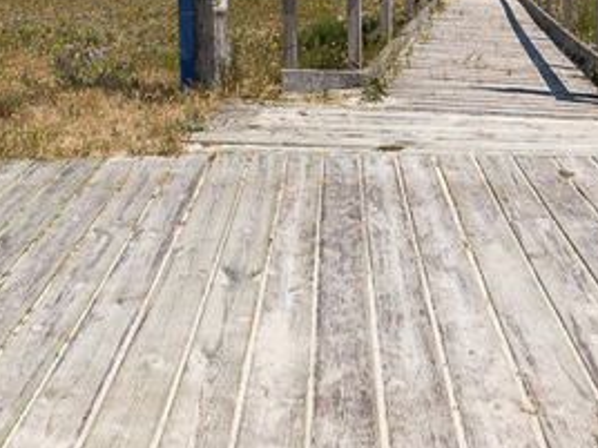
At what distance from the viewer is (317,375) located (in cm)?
342

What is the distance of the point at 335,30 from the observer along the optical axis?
1171cm

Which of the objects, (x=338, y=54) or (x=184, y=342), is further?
(x=338, y=54)

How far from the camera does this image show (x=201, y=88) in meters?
9.11

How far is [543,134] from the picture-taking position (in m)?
7.37

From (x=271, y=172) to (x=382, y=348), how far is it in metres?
2.61

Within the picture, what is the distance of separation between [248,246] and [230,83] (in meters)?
4.69

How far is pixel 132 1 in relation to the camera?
23.7m

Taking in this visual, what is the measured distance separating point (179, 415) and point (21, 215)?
247 cm

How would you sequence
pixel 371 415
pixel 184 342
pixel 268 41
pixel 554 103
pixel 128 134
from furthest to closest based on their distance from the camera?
pixel 268 41 > pixel 554 103 > pixel 128 134 > pixel 184 342 > pixel 371 415

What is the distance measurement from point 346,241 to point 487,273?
73 cm

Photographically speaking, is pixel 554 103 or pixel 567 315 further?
pixel 554 103

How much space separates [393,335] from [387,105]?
520cm

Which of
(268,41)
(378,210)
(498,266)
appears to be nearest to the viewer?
(498,266)

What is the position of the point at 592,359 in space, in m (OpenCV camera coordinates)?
(0.99, 0.45, 3.51)

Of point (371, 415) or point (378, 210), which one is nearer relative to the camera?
point (371, 415)

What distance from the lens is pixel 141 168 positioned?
6203mm

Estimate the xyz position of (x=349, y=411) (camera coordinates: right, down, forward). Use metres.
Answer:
(0.15, 0.56, 3.16)

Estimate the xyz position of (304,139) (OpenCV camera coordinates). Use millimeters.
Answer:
(36, -602, 7158)

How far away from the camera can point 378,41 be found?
39.0ft

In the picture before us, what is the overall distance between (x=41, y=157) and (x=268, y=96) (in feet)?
10.0

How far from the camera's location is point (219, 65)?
29.8ft

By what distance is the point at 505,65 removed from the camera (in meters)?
11.9
